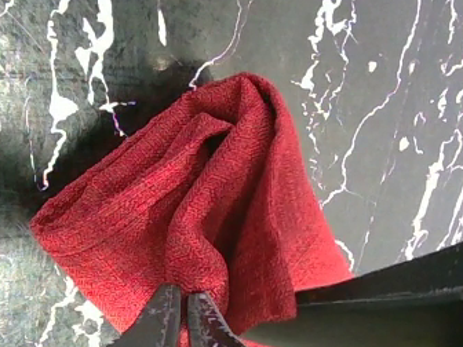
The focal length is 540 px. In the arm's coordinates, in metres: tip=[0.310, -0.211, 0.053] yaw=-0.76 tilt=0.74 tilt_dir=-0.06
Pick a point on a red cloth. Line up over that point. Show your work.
Red cloth: pixel (186, 211)
Going straight down, the gripper lands at: (186, 299)
Error right in the image ≈ 0.003 m
Error up in the image ≈ 0.024 m
Image right, in the arm's axes = (cos(yaw), sin(yaw)) = (cos(-0.76), sin(-0.76)) = (0.725, -0.689)
Image up, in the arm's axes = (-sin(yaw), cos(yaw)) = (0.689, 0.725)
Move = error right · image right + error up · image up = 0.003 · (0.725, -0.689) + 0.024 · (0.689, 0.725) = (0.019, 0.015) m
New position = tip + move = (0.310, -0.211) + (0.019, 0.015) = (0.329, -0.196) m
Length of the move = √(0.019² + 0.015²) = 0.024 m
Lined up before the move (within 0.02 m)? 0.024 ≥ 0.02, so no
